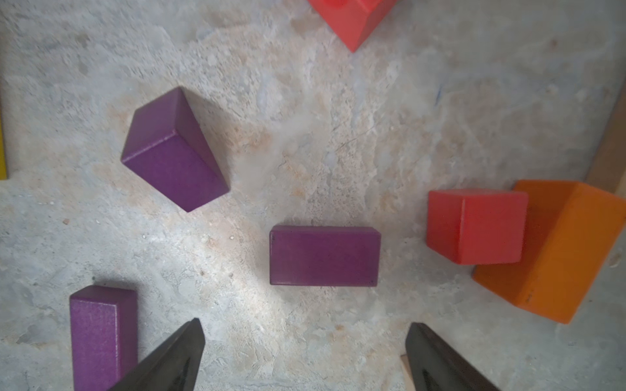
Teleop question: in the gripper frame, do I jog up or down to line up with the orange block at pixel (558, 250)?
up
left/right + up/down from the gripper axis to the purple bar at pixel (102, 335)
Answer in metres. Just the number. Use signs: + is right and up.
(-0.116, -0.030)
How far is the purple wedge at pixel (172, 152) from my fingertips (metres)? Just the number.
0.095
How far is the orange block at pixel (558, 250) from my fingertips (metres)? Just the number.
0.121
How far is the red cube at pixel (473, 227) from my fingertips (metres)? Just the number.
0.087
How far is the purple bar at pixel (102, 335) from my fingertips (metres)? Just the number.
0.121
